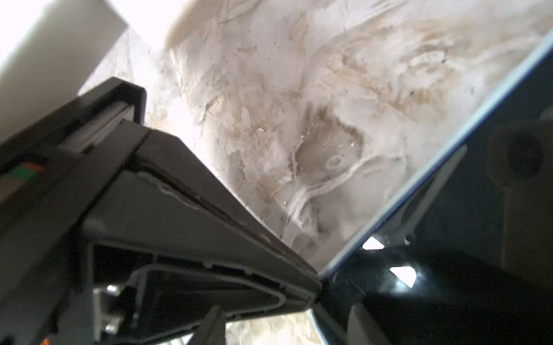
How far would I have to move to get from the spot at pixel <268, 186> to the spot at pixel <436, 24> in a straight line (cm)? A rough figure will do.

About 10 centimetres, straight-line.

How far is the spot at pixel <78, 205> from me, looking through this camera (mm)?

65 millimetres from the camera.

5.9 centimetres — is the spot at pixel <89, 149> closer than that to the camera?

no

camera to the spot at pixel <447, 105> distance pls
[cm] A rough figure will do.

I'd estimate 9 centimetres.

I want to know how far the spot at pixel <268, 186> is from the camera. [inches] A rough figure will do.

About 6 inches.

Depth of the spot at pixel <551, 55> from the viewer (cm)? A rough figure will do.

I'd say 7 centimetres.

